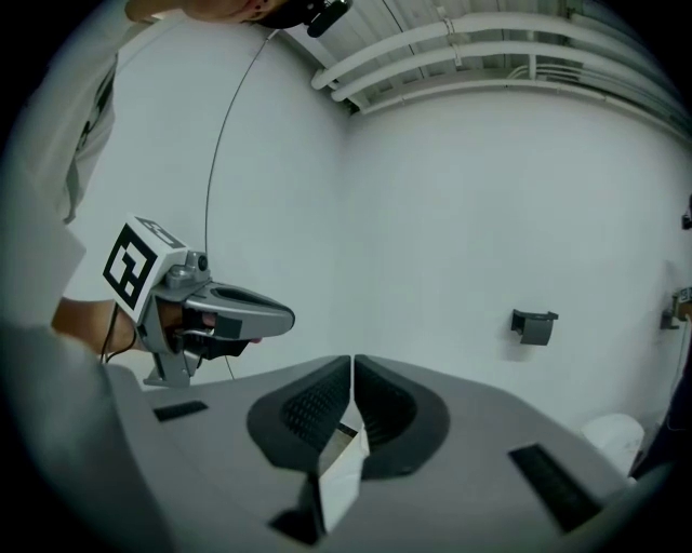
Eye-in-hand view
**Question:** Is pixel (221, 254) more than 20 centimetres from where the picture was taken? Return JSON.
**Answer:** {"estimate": true}

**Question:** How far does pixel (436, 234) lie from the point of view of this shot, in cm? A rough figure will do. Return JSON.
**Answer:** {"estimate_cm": 77}

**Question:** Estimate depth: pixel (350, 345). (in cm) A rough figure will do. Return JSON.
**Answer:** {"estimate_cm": 103}

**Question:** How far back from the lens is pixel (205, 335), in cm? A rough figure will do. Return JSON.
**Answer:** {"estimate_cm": 11}

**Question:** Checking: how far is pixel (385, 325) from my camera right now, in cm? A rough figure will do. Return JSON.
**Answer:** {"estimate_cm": 90}

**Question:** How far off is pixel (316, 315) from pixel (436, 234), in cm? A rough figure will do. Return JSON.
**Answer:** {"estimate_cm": 84}

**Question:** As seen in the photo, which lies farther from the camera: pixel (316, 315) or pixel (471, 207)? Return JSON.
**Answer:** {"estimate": "pixel (316, 315)"}

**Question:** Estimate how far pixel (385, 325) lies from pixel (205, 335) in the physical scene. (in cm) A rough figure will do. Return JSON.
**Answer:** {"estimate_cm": 89}

